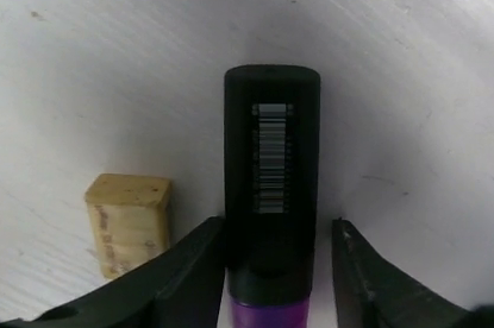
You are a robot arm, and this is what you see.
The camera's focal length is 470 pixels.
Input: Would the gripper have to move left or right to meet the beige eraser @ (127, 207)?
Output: Looks like left.
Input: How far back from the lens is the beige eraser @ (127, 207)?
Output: 13.5 centimetres or so.
